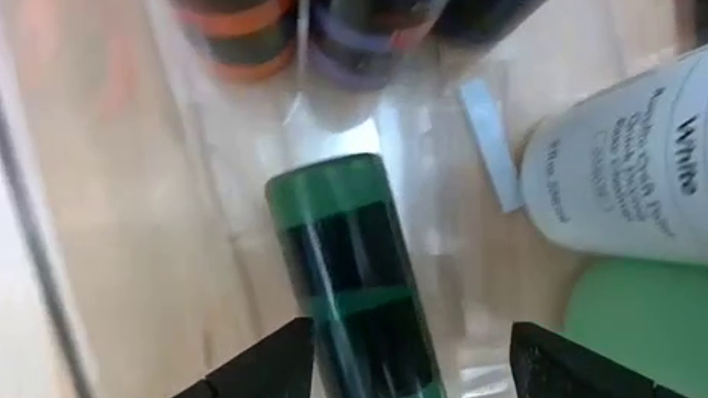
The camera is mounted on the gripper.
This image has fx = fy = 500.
Is it true or false that the small green bottle near (360,330) lies on the side of the tall white bottle near (704,147) opposite the left?
=> False
Would light from a torch held at the tall white bottle near (704,147) have to travel right or left across the picture to reach the small green bottle near (360,330)?
=> Left
